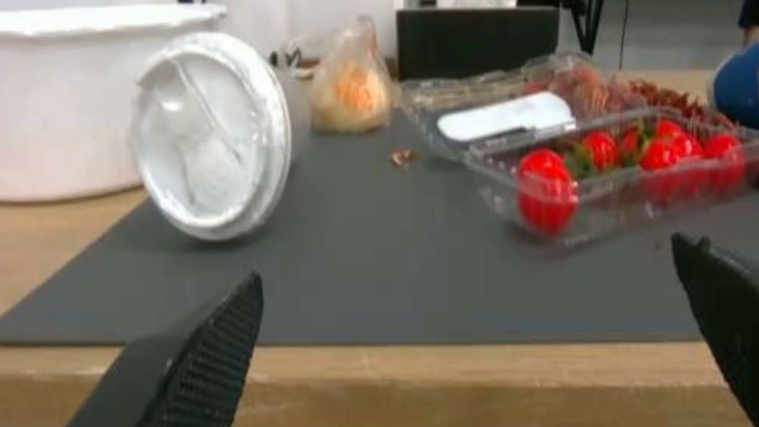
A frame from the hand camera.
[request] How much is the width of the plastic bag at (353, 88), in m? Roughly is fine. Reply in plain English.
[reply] The width across the plastic bag at (353, 88) works out to 0.07 m.
